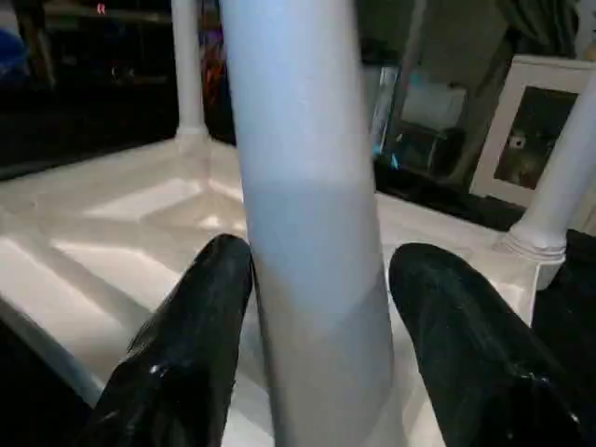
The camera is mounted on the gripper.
Prompt: Give me the depth of the tube at x=307, y=233. In cm, please. Tell me briefly.
Response: Approximately 8.4 cm.

Prompt: Give me the depth of point x=267, y=216. In cm, please. Tell me briefly.
Response: Approximately 8.8 cm.

Prompt: Give me the depth of point x=487, y=380. In cm, please. Tell me briefly.
Response: Approximately 6.1 cm.

Prompt: Give me the depth of point x=335, y=264. In cm, please. Tell me briefly.
Response: Approximately 8.4 cm.

Prompt: Give me the depth of point x=373, y=121. In cm, please. Tell me briefly.
Response: Approximately 221.4 cm.

